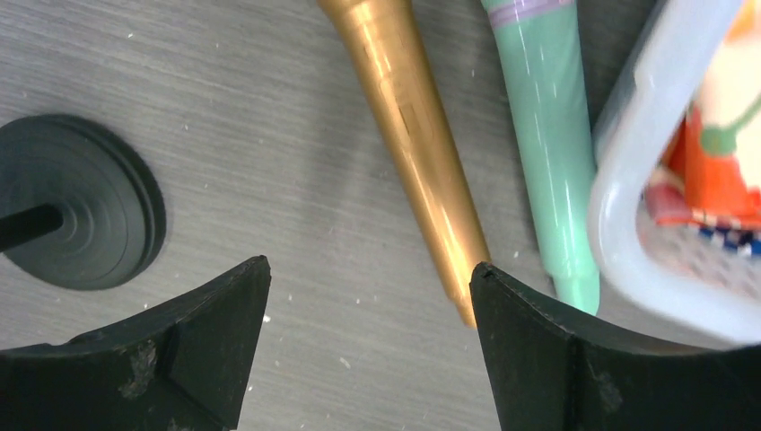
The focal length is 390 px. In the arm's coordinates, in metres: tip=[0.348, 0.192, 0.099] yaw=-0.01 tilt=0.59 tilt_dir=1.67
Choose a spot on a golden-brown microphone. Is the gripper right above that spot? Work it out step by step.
Golden-brown microphone: pixel (414, 136)
Going straight down, the gripper lands at: (380, 209)
Offset right in the picture ≈ 0.018 m
Offset up in the picture ≈ 0.045 m
Picture right, in the arm's axes = (cos(yaw), sin(yaw)) = (cos(-0.01), sin(-0.01)) = (1.000, -0.010)
Picture up, in the arm's axes = (-sin(yaw), cos(yaw)) = (0.010, 1.000)
Move = offset right × picture right + offset up × picture up = 0.018 × (1.000, -0.010) + 0.045 × (0.010, 1.000) = (0.018, 0.045) m
Goal = tip + move = (0.348, 0.192) + (0.018, 0.045) = (0.366, 0.237) m
Length of the move = √(0.018² + 0.045²) = 0.048 m
Lined up (within 0.02 m)? 0.048 ≥ 0.02, so no
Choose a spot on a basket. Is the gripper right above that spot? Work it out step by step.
Basket: pixel (624, 193)
Going straight down, the gripper lands at: (380, 209)
Offset right in the picture ≈ 0.079 m
Offset up in the picture ≈ 0.035 m
Picture right, in the arm's axes = (cos(yaw), sin(yaw)) = (cos(-0.01), sin(-0.01)) = (1.000, -0.010)
Picture up, in the arm's axes = (-sin(yaw), cos(yaw)) = (0.010, 1.000)
Move = offset right × picture right + offset up × picture up = 0.079 × (1.000, -0.010) + 0.035 × (0.010, 1.000) = (0.079, 0.034) m
Goal = tip + move = (0.348, 0.192) + (0.079, 0.034) = (0.427, 0.226) m
Length of the move = √(0.079² + 0.034²) = 0.086 m
Lined up (within 0.02 m)? 0.086 ≥ 0.02, so no
